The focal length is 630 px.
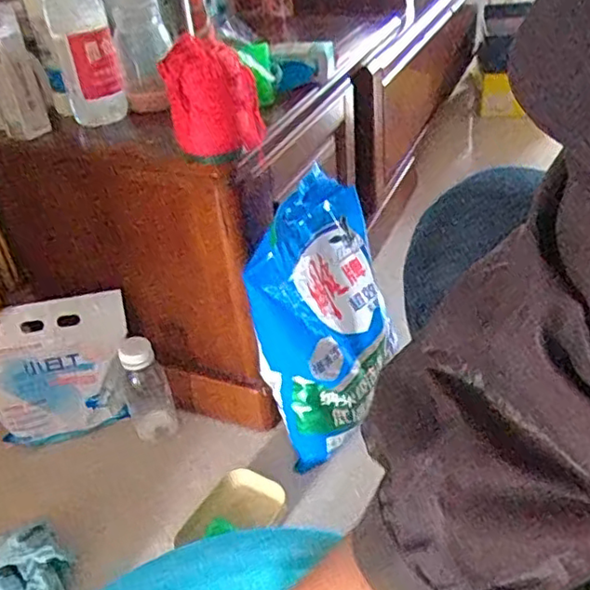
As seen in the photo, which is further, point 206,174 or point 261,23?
point 261,23

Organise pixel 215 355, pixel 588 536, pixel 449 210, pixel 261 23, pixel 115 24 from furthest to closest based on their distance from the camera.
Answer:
pixel 261 23, pixel 215 355, pixel 115 24, pixel 449 210, pixel 588 536

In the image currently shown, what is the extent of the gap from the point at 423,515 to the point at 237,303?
1.572 feet

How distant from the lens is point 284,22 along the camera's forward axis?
1.236m

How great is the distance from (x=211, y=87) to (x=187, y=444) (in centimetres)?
47.3

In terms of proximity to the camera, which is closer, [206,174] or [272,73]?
[206,174]

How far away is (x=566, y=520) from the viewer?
1.047ft

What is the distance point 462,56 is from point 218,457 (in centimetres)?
133.7

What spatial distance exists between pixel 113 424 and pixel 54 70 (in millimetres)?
468

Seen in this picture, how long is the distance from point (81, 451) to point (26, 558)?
0.683 feet

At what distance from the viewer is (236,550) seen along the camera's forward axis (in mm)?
520

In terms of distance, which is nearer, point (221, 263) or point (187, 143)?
point (187, 143)

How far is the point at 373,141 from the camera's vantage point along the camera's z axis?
1.064m

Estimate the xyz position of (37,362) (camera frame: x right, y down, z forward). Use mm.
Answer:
(-333, 87, 812)

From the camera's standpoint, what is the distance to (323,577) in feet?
1.271

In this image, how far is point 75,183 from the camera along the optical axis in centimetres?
79.2

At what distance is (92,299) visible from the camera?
2.632 ft

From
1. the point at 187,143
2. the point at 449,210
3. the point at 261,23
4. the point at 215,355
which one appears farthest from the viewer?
the point at 261,23

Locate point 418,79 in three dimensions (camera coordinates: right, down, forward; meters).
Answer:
(0.255, -0.446, 1.285)

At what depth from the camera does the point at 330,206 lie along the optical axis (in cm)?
77.8

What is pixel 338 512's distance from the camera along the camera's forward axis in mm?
759

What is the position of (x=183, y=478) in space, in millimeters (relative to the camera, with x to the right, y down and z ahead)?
(-145, 239, 818)

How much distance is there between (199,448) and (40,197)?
391 millimetres
